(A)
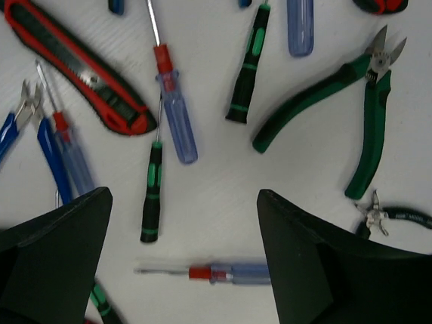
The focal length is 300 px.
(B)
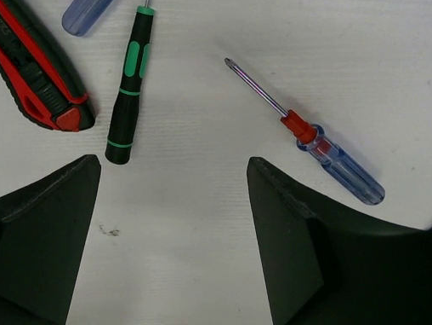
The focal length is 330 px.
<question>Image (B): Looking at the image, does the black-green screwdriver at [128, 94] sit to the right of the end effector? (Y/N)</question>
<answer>N.</answer>
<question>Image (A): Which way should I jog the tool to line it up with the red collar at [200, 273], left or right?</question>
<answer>Right.</answer>
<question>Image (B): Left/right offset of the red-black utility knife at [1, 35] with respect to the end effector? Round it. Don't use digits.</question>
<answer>Left: ten centimetres.</answer>
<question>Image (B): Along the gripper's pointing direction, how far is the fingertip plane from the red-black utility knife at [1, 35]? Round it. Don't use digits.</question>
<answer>Seven centimetres.</answer>
